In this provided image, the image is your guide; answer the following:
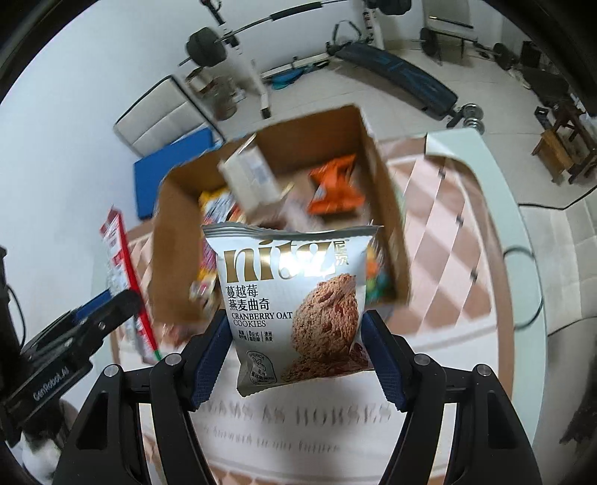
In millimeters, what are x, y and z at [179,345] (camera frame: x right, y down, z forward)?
(-230, 183, 385)

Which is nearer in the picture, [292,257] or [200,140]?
[292,257]

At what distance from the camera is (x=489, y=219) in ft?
0.858

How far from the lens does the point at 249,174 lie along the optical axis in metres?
0.298

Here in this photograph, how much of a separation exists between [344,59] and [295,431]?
193.4 cm

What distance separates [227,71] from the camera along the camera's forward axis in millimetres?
1472

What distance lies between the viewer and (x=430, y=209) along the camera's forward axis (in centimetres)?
30.0

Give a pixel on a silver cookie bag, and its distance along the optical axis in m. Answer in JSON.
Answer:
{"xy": [295, 299], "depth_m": 0.106}

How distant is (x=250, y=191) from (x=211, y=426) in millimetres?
428

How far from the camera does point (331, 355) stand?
0.355ft

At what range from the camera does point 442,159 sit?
0.307 meters

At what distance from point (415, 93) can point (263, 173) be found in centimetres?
137.1

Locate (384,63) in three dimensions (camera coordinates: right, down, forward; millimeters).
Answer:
(590, -1262, 1060)

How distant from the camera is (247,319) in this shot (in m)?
0.107

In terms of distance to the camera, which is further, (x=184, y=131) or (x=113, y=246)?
(x=184, y=131)

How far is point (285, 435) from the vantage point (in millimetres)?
285

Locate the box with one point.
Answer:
(388, 209)

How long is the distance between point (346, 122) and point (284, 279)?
274mm
